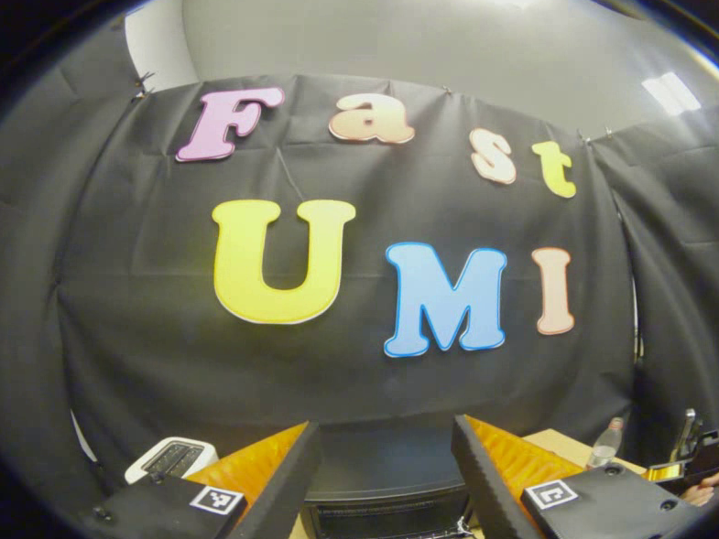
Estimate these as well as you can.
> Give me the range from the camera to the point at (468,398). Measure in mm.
703 mm
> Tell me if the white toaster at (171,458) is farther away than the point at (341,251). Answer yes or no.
No
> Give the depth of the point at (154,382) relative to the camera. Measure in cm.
55.3 cm
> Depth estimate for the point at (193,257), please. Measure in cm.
62.2 cm
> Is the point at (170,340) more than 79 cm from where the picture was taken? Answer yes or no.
No
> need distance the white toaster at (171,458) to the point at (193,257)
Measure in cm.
50.9 cm
